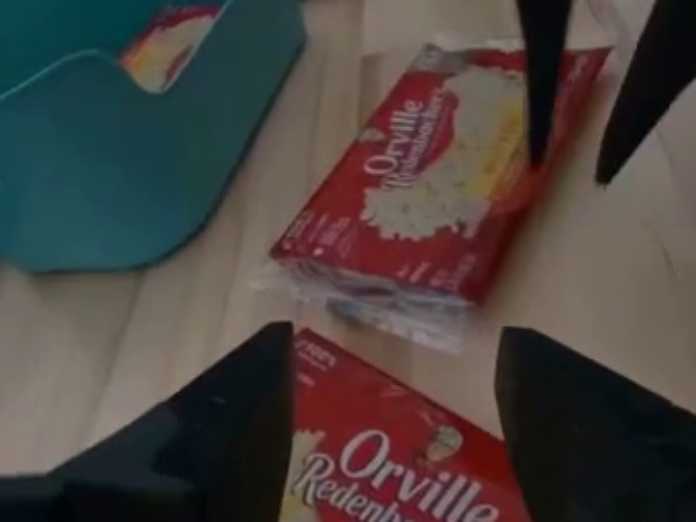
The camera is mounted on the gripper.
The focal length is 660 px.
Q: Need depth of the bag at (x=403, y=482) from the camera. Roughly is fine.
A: 20 cm
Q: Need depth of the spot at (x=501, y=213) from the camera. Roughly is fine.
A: 26 cm
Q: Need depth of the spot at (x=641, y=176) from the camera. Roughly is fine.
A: 27 cm
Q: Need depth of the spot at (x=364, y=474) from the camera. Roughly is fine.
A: 21 cm
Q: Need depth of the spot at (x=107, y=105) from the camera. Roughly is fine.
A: 28 cm
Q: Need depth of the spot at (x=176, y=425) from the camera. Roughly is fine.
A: 7 cm
